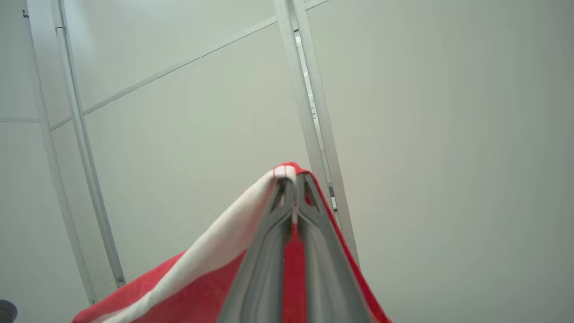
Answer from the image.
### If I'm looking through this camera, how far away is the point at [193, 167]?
60.7 centimeters, roughly.

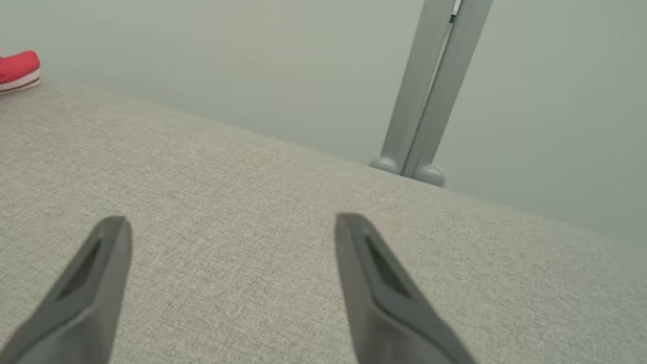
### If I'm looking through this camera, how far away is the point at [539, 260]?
33.6 centimeters, roughly.

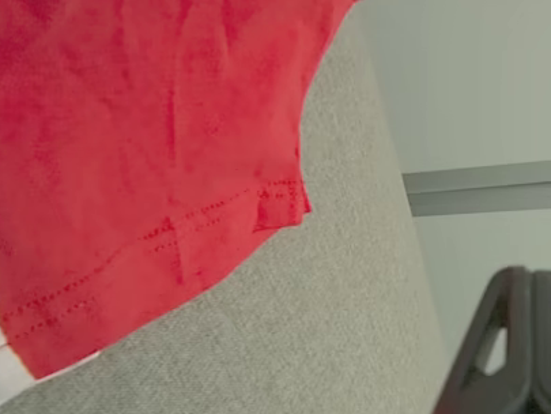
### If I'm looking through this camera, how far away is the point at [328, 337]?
30.6 centimeters, roughly.

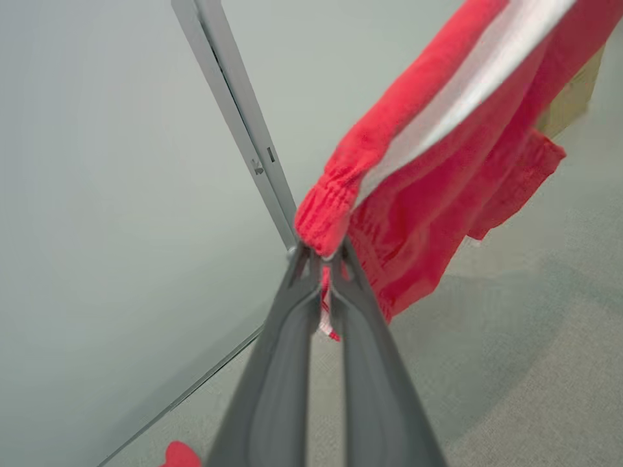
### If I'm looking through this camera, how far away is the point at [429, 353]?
36.3 centimeters, roughly.

